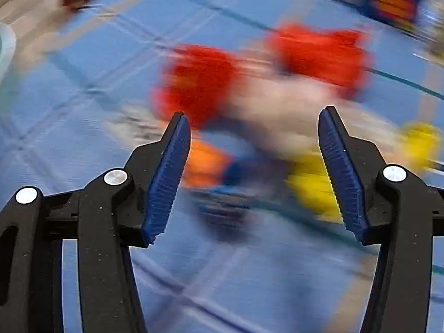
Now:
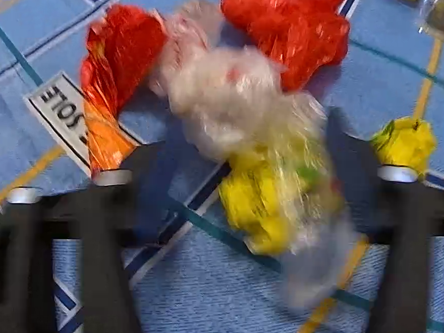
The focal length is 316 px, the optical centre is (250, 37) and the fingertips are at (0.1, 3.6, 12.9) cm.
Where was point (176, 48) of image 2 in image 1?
[242, 77]
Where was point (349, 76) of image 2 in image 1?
[366, 95]
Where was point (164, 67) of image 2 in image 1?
[232, 93]
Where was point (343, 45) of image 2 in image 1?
[362, 70]
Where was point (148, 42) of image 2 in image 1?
[218, 73]
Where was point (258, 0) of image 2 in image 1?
[294, 38]
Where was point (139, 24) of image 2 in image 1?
[210, 58]
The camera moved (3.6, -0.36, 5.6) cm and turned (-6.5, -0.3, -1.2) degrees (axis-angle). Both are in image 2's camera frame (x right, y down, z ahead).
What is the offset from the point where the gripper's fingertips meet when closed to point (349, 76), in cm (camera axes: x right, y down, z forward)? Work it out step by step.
Match in image 1: (366, 95)
Lens distortion: too large to triangulate
Depth by eye: about 19.8 cm
Right of the camera: about 6.5 cm
Down from the camera: about 2.5 cm
From the fingertips = (right, down, depth) - fingertips = (6.5, 2.5, 19.8) - (0.1, 3.6, 12.9) = (6.4, -1.1, 6.9) cm
Between the fingers? no
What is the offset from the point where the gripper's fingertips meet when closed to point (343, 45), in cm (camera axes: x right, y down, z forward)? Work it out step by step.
Match in image 1: (362, 70)
Lens distortion: too large to triangulate
Depth by eye: about 18.6 cm
Right of the camera: about 5.7 cm
Down from the camera: about 0.4 cm
From the fingertips = (right, down, depth) - fingertips = (5.7, 0.4, 18.6) - (0.1, 3.6, 12.9) = (5.6, -3.2, 5.7) cm
Between the fingers? no
